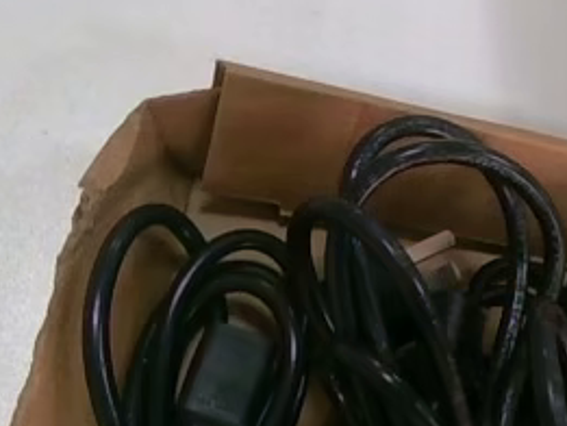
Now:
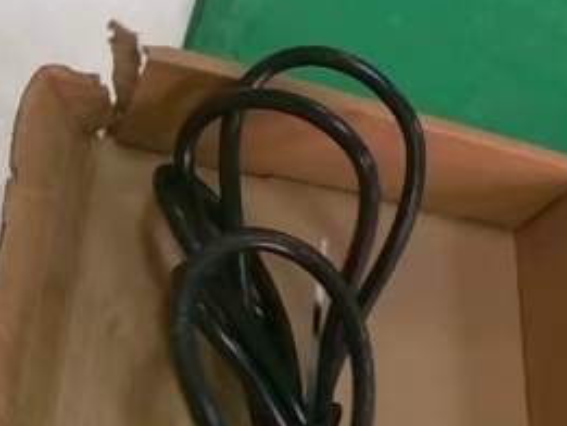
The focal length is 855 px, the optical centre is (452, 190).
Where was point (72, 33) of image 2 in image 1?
out of view
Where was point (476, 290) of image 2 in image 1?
out of view
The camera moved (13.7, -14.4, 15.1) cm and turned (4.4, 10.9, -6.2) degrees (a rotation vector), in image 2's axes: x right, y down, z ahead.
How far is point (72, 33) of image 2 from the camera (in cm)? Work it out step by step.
In image 1: out of view, so can't triangulate
Depth ≈ 31.6 cm
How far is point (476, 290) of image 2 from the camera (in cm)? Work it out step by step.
In image 1: out of view, so can't triangulate
Depth ≈ 35.3 cm
